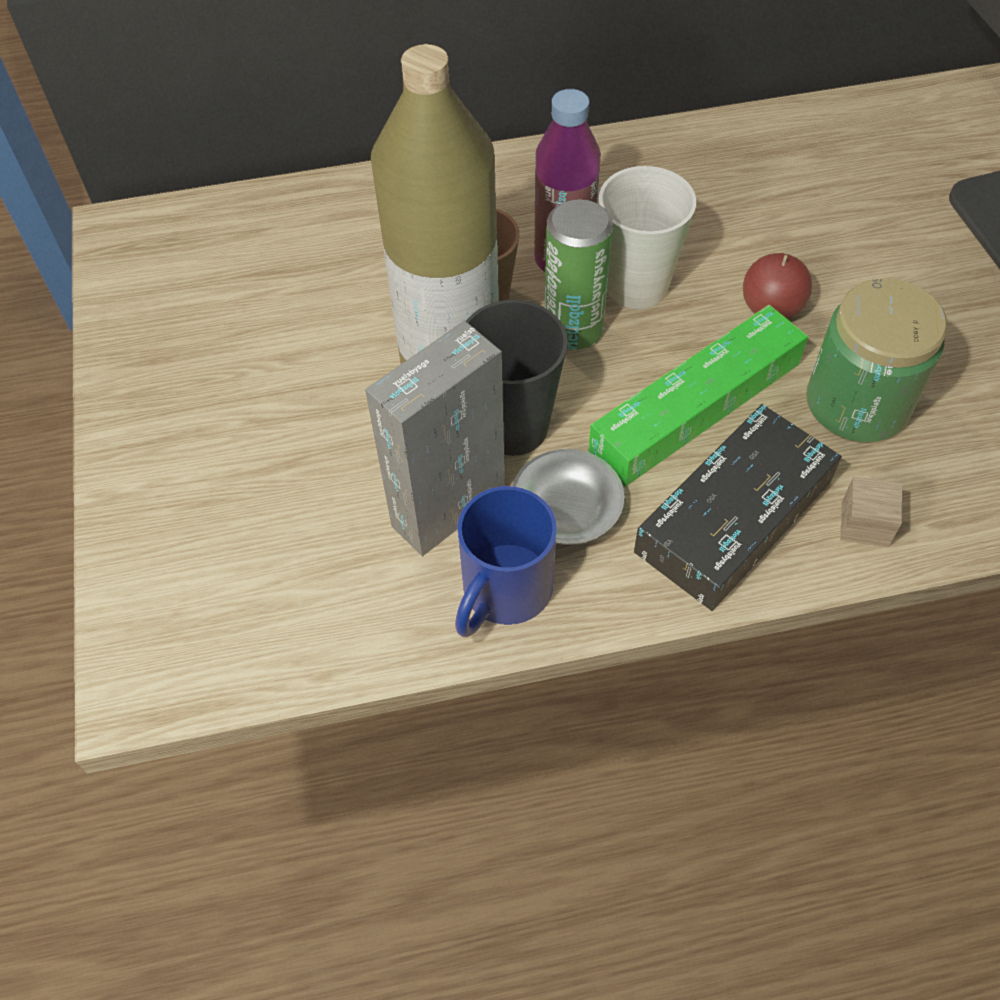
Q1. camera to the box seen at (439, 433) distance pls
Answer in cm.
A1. 77.0cm

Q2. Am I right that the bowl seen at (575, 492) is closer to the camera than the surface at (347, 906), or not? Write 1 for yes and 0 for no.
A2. 1

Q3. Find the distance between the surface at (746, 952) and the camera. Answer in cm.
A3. 154.5cm

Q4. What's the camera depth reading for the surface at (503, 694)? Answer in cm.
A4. 175.7cm

